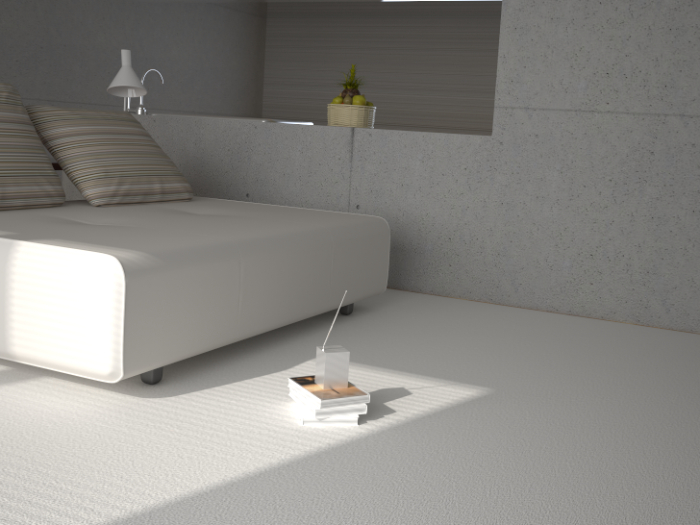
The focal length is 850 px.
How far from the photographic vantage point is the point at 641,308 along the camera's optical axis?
4.76 meters

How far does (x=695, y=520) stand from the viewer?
229cm

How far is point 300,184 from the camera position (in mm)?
5696

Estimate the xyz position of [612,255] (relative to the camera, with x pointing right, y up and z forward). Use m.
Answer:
(1.50, 0.04, 4.80)

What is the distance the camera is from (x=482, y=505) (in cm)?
232

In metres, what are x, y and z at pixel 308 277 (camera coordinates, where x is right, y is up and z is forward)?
(-0.19, -0.07, 3.97)

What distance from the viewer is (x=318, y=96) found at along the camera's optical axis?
10.2 meters

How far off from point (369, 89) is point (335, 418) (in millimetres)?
7445

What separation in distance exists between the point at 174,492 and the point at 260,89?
8636mm

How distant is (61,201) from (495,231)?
2459mm

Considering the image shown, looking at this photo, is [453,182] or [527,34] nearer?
[527,34]

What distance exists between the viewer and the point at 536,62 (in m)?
4.87

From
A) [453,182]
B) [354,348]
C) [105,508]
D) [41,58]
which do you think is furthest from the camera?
[41,58]

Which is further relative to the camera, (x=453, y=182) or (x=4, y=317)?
(x=453, y=182)

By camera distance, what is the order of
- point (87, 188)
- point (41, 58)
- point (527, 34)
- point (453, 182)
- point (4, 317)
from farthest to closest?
point (41, 58) > point (453, 182) > point (527, 34) > point (87, 188) > point (4, 317)

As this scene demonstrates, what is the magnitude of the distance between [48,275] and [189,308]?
1.67 feet

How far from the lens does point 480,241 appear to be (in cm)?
516

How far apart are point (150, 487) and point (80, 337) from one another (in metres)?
0.81

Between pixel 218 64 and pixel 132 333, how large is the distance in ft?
23.7

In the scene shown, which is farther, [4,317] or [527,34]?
[527,34]

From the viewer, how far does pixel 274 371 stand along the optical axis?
348 cm

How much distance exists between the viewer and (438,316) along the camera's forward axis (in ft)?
15.4

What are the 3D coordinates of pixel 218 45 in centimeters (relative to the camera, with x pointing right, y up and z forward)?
(-149, 247, 963)
